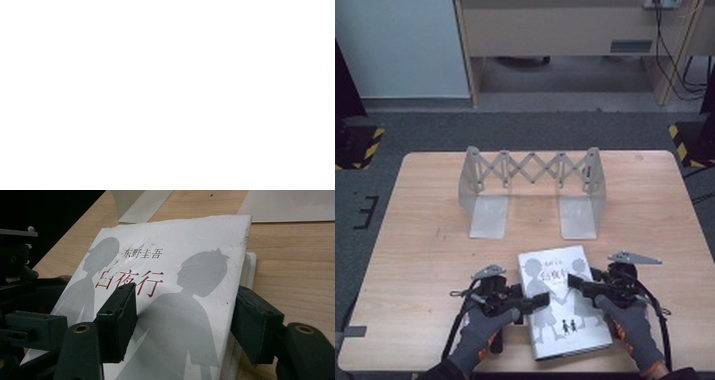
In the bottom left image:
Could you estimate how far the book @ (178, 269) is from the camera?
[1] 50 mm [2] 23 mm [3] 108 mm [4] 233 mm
[3] 108 mm
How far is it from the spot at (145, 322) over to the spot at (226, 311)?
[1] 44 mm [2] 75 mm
[1] 44 mm
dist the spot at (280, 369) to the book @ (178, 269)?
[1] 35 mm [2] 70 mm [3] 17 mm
[2] 70 mm
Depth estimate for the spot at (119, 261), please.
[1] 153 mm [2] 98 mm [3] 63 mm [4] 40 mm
[1] 153 mm
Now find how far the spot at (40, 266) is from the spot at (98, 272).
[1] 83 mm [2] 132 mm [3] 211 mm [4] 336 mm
[4] 336 mm
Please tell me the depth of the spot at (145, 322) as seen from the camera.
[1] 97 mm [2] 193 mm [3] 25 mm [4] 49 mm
[1] 97 mm
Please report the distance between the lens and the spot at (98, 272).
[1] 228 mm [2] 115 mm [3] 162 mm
[3] 162 mm
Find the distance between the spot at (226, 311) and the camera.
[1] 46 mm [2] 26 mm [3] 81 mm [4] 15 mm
[3] 81 mm
